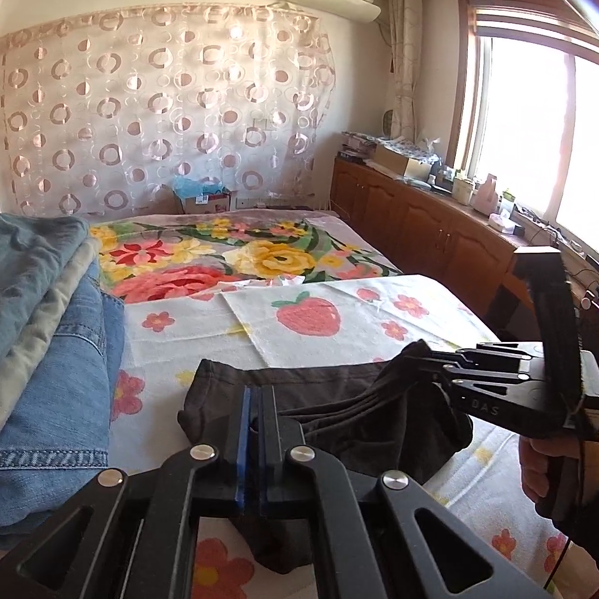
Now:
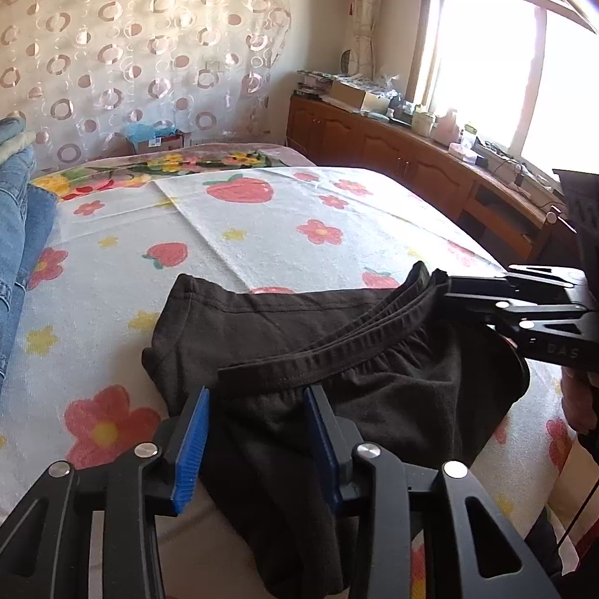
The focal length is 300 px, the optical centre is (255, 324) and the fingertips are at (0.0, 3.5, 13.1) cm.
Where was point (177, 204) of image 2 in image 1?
[250, 333]
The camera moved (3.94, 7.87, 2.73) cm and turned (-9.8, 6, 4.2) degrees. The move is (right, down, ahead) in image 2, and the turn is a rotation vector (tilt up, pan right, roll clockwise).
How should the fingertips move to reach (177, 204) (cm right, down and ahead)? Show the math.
Same point in image 1: (250, 333)
Lens distortion: too large to triangulate
Depth ~ 27.5 cm
Right of the camera ~ -7.8 cm
Down from the camera ~ -11.9 cm
From the fingertips = (right, down, depth) - fingertips = (-7.8, -11.9, 27.5) - (0.0, 3.5, 13.1) = (-7.8, -15.4, 14.4) cm
Between the fingers? no
